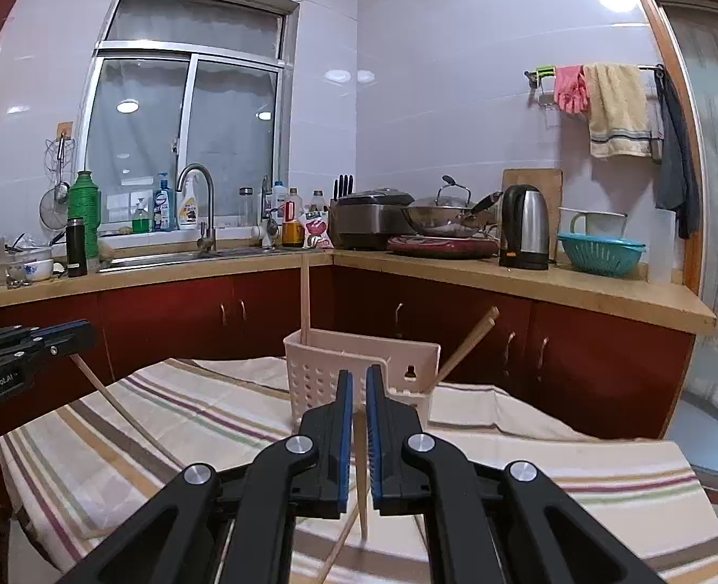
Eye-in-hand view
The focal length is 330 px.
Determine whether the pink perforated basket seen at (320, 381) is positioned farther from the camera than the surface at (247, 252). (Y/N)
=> N
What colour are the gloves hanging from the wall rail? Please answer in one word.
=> Pink
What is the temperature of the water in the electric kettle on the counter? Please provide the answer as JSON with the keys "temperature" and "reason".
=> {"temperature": null, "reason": "The temperature cannot be determined from the photo."}
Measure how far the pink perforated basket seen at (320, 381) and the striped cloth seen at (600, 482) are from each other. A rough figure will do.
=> 39 centimeters
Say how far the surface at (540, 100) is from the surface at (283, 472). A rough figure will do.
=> 144 centimeters
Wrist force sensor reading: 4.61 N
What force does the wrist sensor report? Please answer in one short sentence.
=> The wrist sensor reports a force of 4.61 N.
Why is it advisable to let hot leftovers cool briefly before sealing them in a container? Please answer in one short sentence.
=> Cooling them briefly reduces the steam and condensation trapped inside the container.
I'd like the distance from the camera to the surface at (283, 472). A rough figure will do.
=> 7 centimeters
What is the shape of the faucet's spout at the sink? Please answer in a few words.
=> A curved, arched gooseneck.
